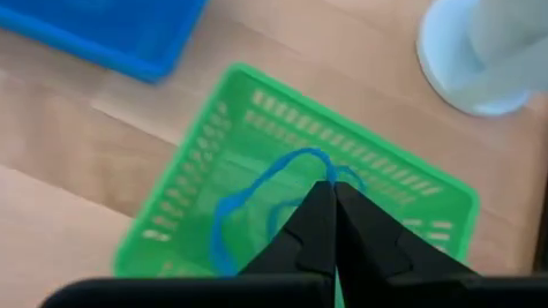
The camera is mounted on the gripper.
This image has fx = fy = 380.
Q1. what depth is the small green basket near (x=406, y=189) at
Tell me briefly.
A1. Looks like 22.2 cm.

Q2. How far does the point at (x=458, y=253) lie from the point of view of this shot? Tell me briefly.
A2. Maybe 19.0 cm.

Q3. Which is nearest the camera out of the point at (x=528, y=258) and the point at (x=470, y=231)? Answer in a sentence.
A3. It looks like the point at (x=470, y=231) is nearer.

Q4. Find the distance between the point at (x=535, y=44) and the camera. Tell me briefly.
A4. Approximately 18.9 cm.

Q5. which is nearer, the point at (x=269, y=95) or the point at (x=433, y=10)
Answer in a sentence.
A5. The nearer one is the point at (x=269, y=95).

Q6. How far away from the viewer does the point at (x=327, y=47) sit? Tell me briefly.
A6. About 26.3 cm.

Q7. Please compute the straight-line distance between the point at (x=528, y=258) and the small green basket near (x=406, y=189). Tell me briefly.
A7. 12.2 cm

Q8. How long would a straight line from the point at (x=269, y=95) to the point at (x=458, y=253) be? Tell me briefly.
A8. About 12.8 cm apart.

